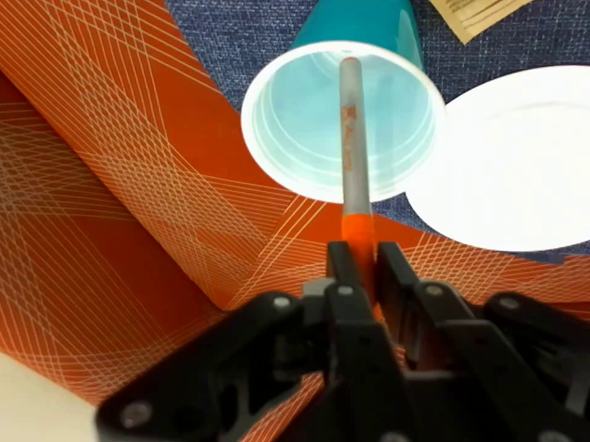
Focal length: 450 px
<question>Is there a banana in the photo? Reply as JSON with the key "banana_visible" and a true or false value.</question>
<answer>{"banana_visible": false}</answer>
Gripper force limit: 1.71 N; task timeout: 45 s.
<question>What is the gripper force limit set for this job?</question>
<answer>1.71 N</answer>
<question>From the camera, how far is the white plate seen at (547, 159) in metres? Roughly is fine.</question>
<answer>around 0.35 metres</answer>
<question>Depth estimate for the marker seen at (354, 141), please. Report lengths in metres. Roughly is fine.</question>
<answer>around 0.20 metres</answer>
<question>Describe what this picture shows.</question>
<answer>A black gripper holds a grey and orange marker-like stick over a teal cup, with a white plate beside it and orange patterned and dark blue fabric underneath.</answer>
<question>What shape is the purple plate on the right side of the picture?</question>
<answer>The plate is white, and it's round.</answer>
